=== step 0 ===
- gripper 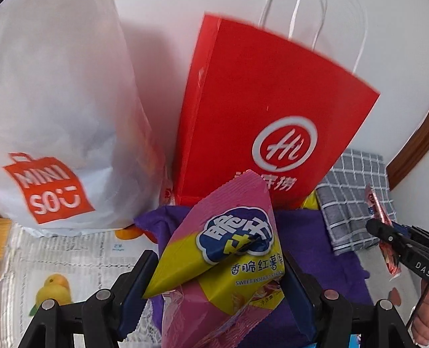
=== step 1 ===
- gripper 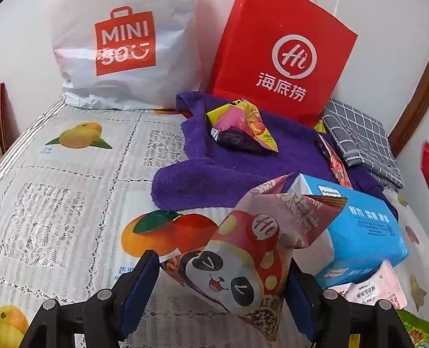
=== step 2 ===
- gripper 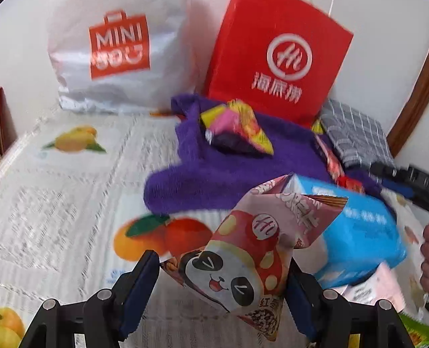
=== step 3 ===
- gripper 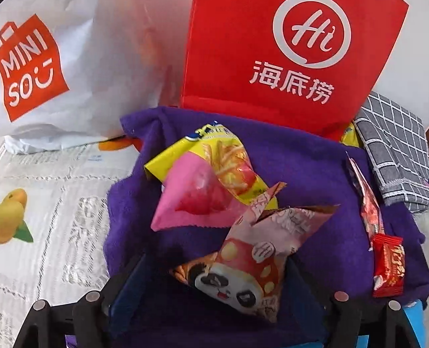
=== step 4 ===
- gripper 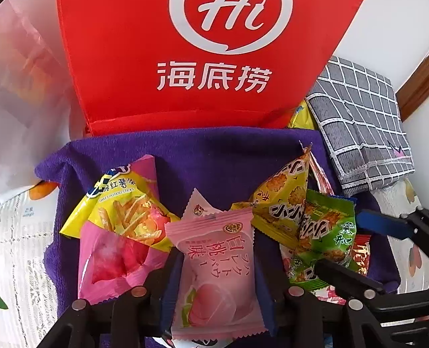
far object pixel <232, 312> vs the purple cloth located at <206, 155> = purple cloth located at <206, 155>
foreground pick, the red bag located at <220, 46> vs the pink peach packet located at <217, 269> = pink peach packet
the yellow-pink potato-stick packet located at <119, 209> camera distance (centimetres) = 11.5
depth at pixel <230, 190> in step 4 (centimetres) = 19.6
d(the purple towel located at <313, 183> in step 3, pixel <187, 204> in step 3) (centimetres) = 15.9
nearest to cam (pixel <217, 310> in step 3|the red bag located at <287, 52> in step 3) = pixel <217, 310> in step 3
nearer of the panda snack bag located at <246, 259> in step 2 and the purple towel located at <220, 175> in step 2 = panda snack bag
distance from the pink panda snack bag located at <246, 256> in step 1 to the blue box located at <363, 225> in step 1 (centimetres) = 13.0
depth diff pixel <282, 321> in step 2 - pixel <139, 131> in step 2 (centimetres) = -14.3
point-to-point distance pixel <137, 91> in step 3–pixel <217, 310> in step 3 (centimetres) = 20.1
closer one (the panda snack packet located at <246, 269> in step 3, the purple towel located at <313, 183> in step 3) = panda snack packet
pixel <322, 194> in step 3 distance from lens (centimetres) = 20.7
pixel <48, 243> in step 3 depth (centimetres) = 12.1
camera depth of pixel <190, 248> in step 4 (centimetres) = 10.6
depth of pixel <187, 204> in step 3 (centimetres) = 12.3
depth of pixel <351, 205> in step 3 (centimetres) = 20.6
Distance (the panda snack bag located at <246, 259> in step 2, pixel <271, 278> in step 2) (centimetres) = 1.6
